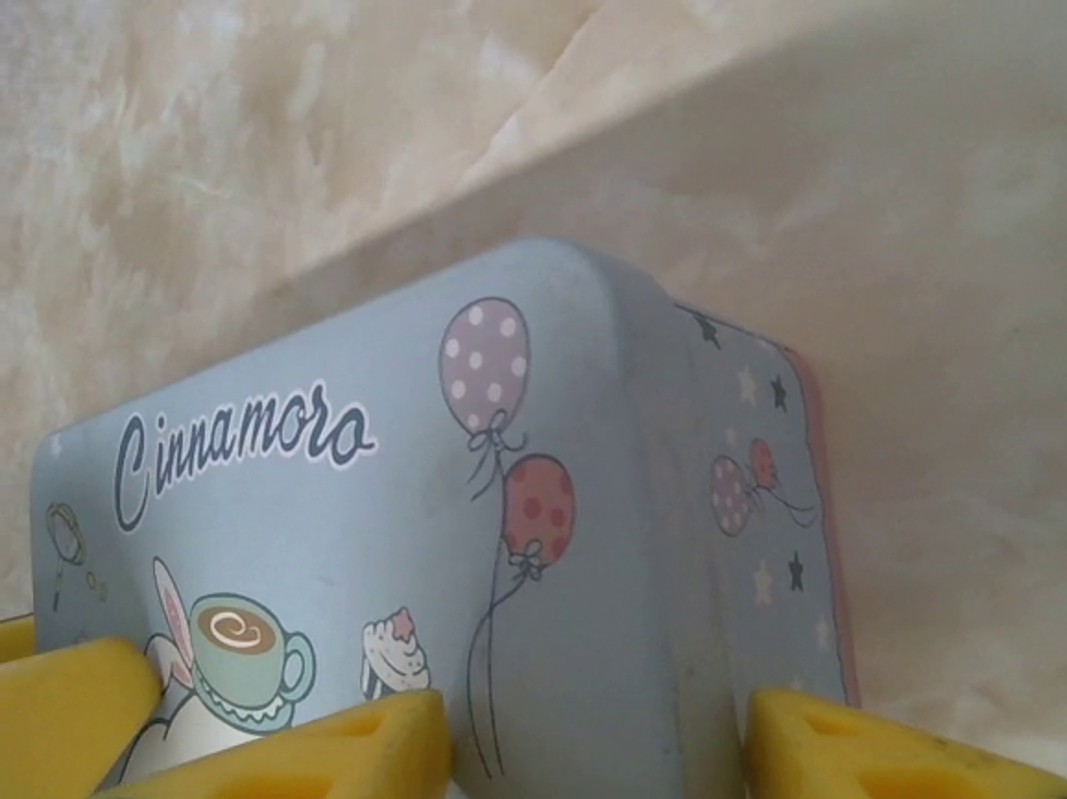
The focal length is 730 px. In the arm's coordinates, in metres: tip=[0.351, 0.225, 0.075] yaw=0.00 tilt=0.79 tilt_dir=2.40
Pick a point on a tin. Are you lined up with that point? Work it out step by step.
Tin: pixel (552, 480)
Where the gripper would land, going straight down: (595, 724)
Offset right in the picture ≈ 0.002 m
Offset up in the picture ≈ 0.031 m
Picture right, in the arm's axes = (cos(yaw), sin(yaw)) = (cos(0.00), sin(0.00)) = (1.000, 0.000)
Picture up, in the arm's axes = (-sin(yaw), cos(yaw)) = (0.000, 1.000)
Move = offset right × picture right + offset up × picture up = 0.002 × (1.000, 0.000) + 0.031 × (0.000, 1.000) = (0.002, 0.031) m
Goal = tip + move = (0.351, 0.225) + (0.002, 0.031) = (0.353, 0.256) m
Length of the move = √(0.002² + 0.031²) = 0.031 m
Lined up (within 0.02 m)? 0.031 ≥ 0.02, so no
